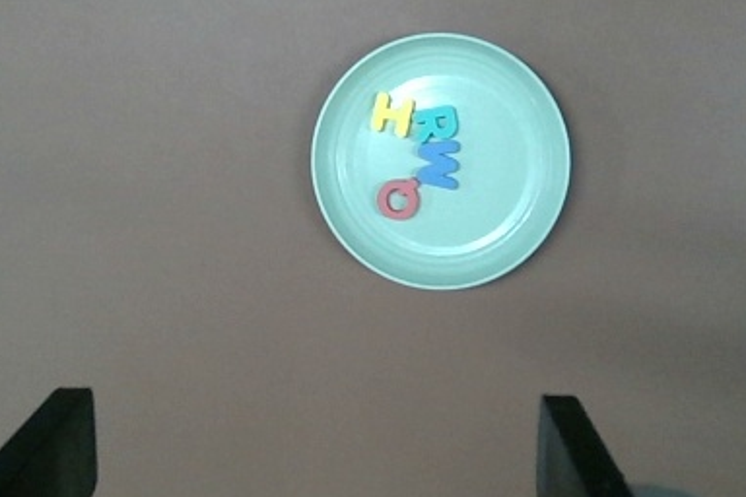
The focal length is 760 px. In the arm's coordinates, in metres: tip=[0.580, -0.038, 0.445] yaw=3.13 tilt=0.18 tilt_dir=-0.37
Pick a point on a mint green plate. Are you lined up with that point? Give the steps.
Mint green plate: pixel (473, 231)
Spot straight below the gripper: (445, 210)
Error right in the image: about 0.022 m
Error up in the image: about -0.018 m
Image right, in the arm's axes = (cos(yaw), sin(yaw)) = (cos(3.13), sin(3.13)) = (-1.000, 0.012)
Image up, in the arm's axes = (-sin(yaw), cos(yaw)) = (-0.012, -1.000)
Move = error right * image right + error up * image up = 0.022 * (-1.000, 0.012) + (-0.018) * (-0.012, -1.000) = (-0.022, 0.018) m
New position = tip + move = (0.580, -0.038) + (-0.022, 0.018) = (0.558, -0.020) m
Distance to move = sqrt((-0.022)^2 + 0.018^2) = 0.028 m
Lined up (within 0.02 m)? 0.028 >= 0.02, so no
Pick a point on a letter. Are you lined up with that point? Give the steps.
Letter: pixel (405, 189)
Spot straight below the gripper: (445, 210)
Error right in the image: about -0.032 m
Error up in the image: about 0.017 m
Image right, in the arm's axes = (cos(yaw), sin(yaw)) = (cos(3.13), sin(3.13)) = (-1.000, 0.012)
Image up, in the arm's axes = (-sin(yaw), cos(yaw)) = (-0.012, -1.000)
Move = error right * image right + error up * image up = -0.032 * (-1.000, 0.012) + 0.017 * (-0.012, -1.000) = (0.032, -0.017) m
New position = tip + move = (0.580, -0.038) + (0.032, -0.017) = (0.612, -0.055) m
Distance to move = sqrt(0.032^2 + (-0.017)^2) = 0.036 m
Lined up (within 0.02 m)? 0.036 >= 0.02, so no
